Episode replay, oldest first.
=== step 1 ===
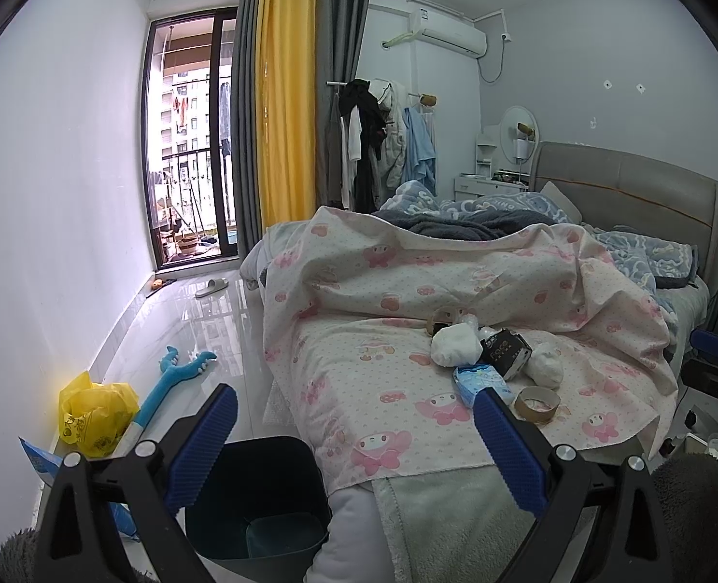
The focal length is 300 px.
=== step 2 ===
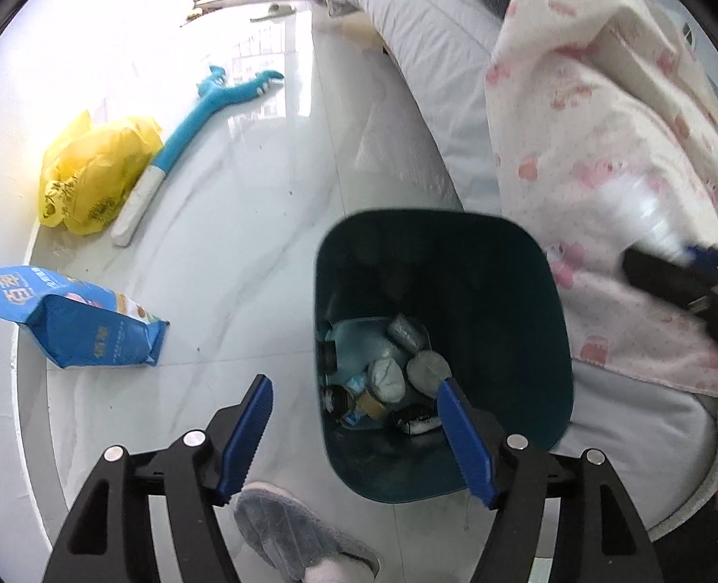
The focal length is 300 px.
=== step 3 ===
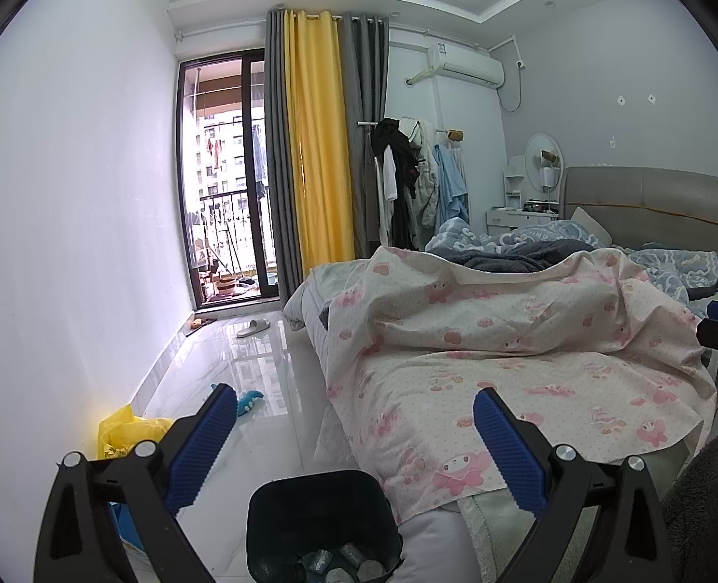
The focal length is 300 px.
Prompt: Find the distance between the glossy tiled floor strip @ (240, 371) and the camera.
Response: 4 feet

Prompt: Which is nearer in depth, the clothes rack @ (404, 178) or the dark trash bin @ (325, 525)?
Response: the dark trash bin

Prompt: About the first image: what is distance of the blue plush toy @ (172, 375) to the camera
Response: 3 feet

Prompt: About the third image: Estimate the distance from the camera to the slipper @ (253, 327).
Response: 6 feet

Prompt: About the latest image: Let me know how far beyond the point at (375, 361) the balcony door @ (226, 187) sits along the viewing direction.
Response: 8 feet

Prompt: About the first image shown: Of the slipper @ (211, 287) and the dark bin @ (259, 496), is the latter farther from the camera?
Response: no

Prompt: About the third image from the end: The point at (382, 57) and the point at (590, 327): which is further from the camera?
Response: the point at (382, 57)

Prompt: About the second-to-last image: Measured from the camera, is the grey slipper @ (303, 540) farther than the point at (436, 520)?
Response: no

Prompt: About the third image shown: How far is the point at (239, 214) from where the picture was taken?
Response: 10 feet

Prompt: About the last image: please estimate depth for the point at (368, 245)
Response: 7 feet

